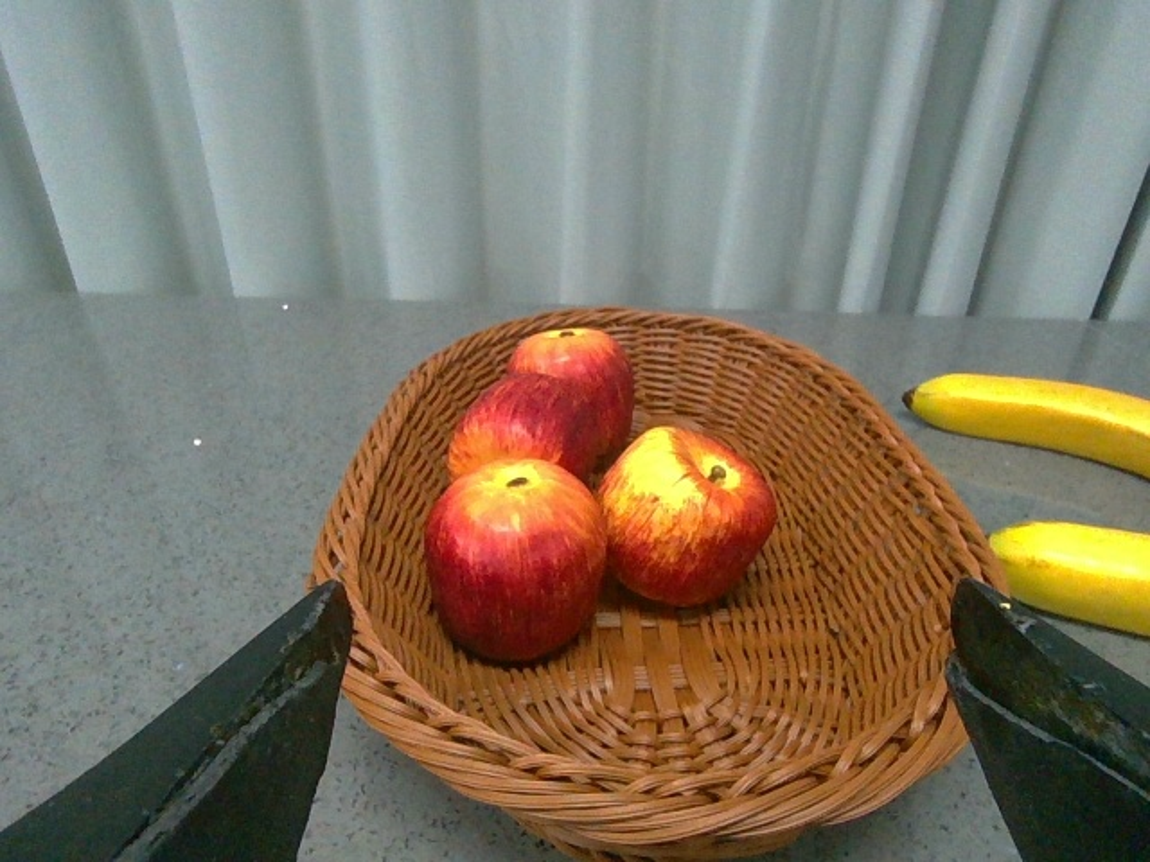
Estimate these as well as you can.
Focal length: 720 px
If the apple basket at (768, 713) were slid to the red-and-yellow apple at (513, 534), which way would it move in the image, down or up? Up.
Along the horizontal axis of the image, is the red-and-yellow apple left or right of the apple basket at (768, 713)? Left.
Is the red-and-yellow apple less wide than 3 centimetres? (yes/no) No.
